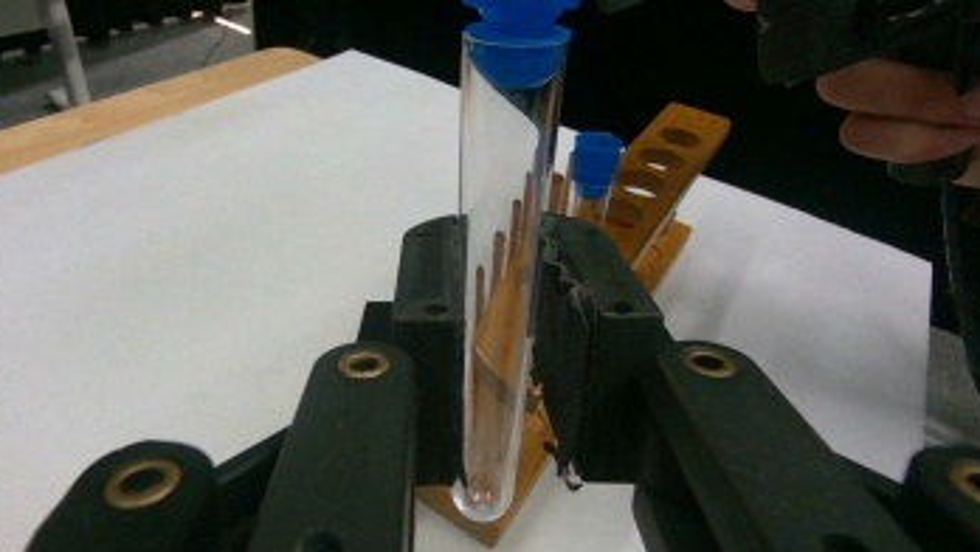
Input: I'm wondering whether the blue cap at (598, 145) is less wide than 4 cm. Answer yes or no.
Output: yes
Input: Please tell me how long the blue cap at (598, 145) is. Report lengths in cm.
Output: approx. 2.2 cm
